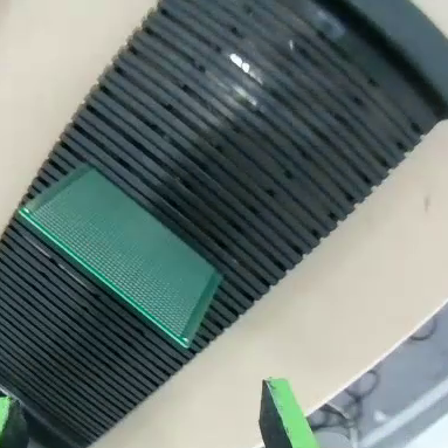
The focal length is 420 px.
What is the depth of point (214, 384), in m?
0.359
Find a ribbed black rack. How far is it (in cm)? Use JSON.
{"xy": [277, 173], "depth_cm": 25.1}
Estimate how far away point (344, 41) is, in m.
0.202
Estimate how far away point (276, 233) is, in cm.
26.8
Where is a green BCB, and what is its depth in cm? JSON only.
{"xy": [122, 255], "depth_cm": 24.6}
